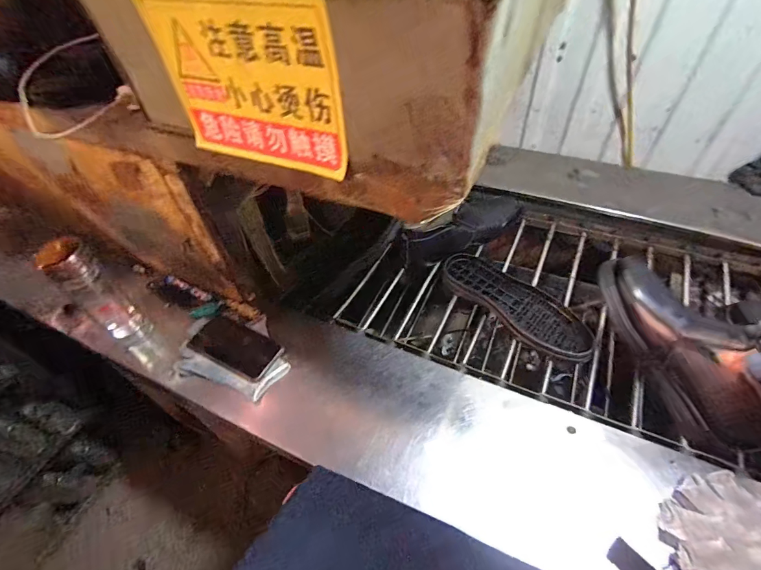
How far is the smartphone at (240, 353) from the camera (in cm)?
66.4
